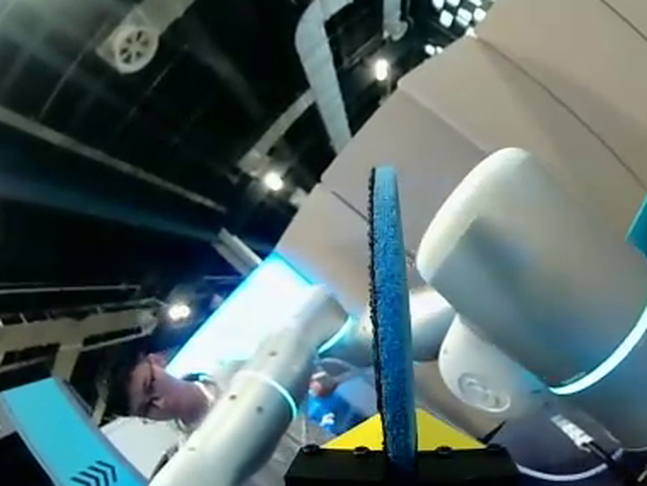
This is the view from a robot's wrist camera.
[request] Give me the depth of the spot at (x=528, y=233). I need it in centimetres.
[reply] 13.9 cm
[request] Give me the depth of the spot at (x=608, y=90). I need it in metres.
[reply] 1.572 m
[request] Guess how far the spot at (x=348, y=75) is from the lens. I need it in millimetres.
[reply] 6076 mm
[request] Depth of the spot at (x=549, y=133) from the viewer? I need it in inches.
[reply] 67.4 in
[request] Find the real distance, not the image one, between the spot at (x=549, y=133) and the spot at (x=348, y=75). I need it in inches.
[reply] 199.3 in
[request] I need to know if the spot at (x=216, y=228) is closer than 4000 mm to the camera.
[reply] No
